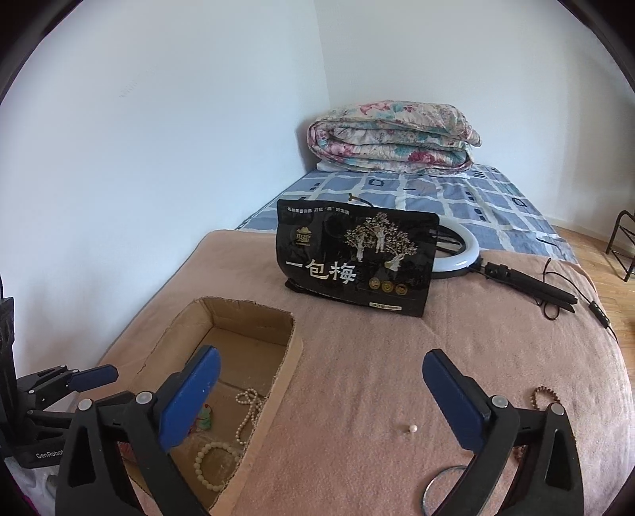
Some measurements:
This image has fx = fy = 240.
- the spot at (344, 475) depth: 0.182 meters
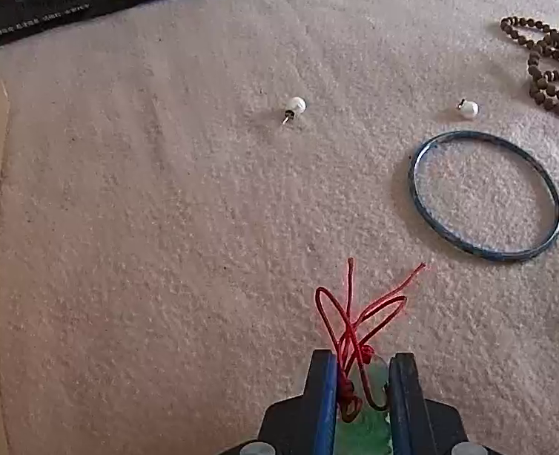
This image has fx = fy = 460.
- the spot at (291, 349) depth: 0.145 meters
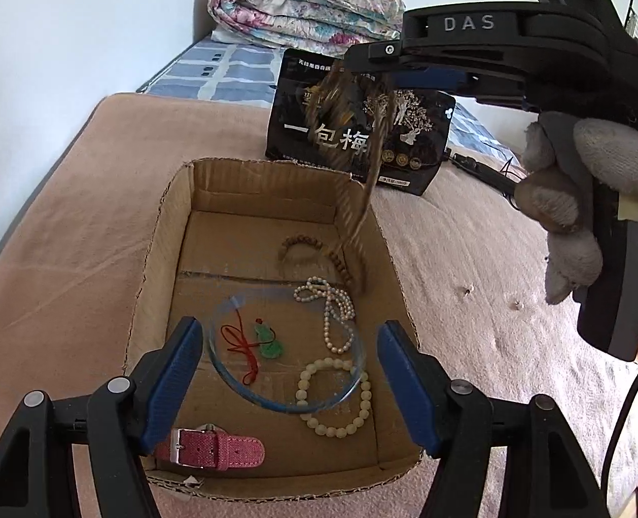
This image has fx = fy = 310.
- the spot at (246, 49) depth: 0.824 meters
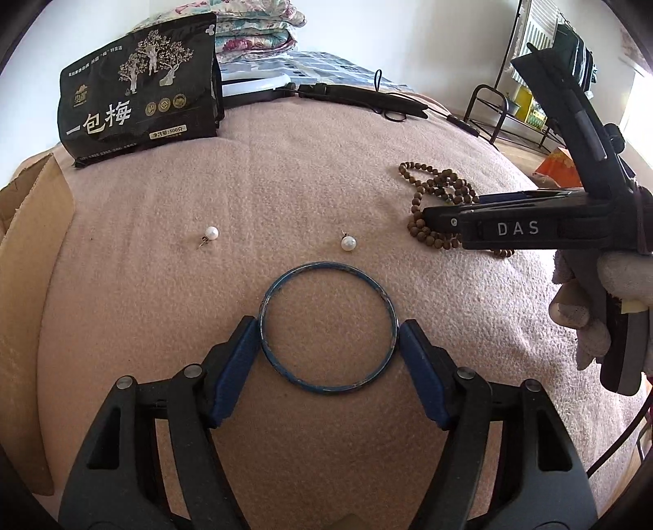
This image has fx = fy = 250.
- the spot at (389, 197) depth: 0.193 meters
